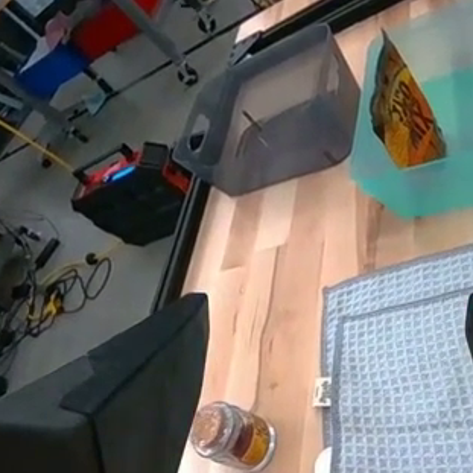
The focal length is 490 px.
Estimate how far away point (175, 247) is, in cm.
57.8
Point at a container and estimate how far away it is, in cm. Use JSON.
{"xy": [271, 99], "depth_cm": 63.1}
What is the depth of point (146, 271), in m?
2.240
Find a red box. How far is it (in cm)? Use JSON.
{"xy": [105, 31], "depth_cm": 299.8}
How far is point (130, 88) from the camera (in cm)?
372.7
